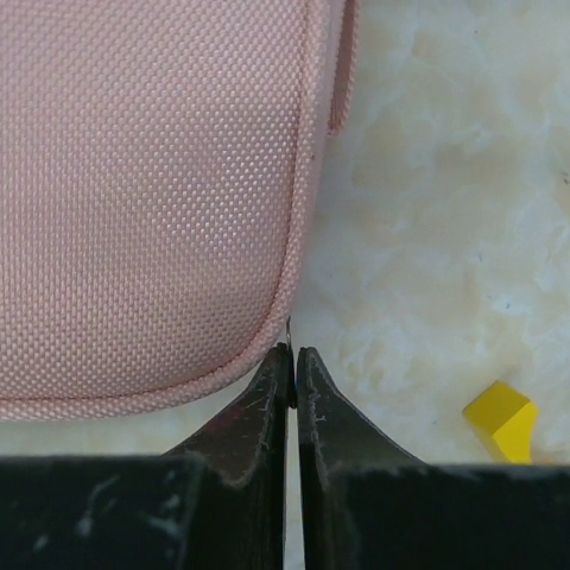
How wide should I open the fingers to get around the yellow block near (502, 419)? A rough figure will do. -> Roughly 3 cm.
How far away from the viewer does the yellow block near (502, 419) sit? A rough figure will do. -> Roughly 23 cm.
